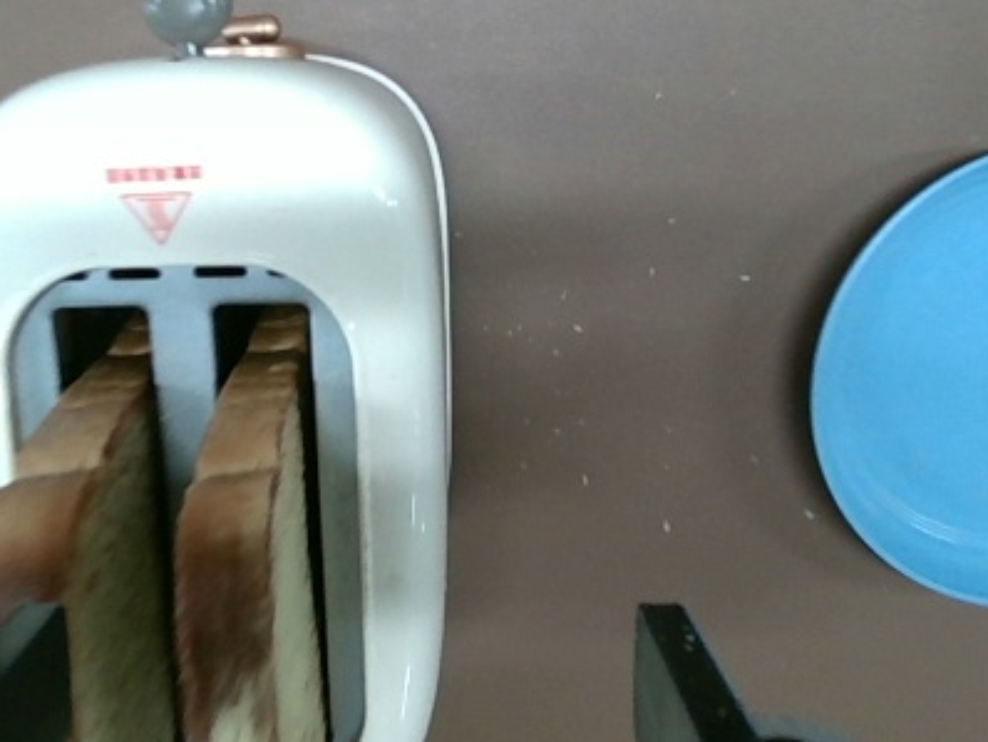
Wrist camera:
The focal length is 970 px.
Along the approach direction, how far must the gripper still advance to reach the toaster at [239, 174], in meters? Approximately 0.078m.
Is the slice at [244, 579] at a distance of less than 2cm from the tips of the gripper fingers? no
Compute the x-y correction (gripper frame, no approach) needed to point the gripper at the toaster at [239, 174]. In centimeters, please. It's 3.3cm to the left and 7.7cm up.
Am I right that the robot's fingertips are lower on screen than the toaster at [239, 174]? Yes.
